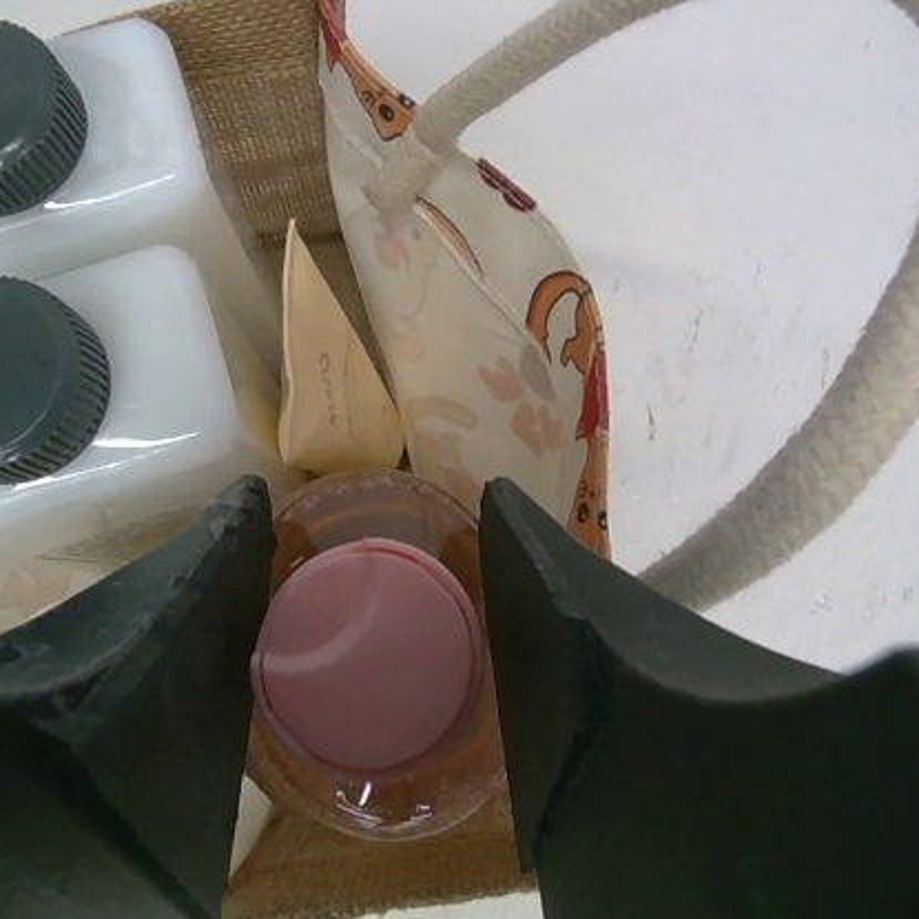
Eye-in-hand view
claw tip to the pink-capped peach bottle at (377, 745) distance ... 4.6 cm
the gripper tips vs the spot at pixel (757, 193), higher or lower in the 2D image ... lower
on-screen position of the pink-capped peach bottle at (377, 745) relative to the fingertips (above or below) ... below
